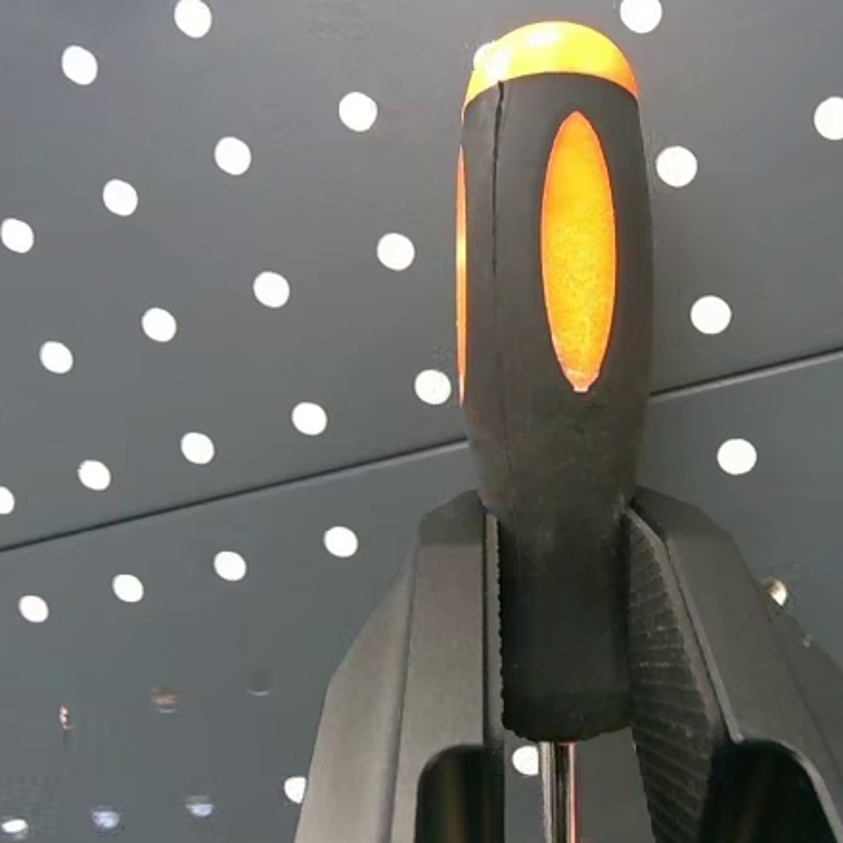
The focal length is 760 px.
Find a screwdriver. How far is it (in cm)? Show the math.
Pixel: (554, 343)
Edges: (476, 460), (635, 460)
Span in pixels = 635 − 476 = 159 px
Real span ≈ 1.8 cm
Distance from the camera = focal length × real span ÷ span in pixels = 760 × 1.8 ÷ 159 = 8.6 cm
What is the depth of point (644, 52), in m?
0.123
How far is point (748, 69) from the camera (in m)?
0.121
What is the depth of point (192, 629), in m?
0.147
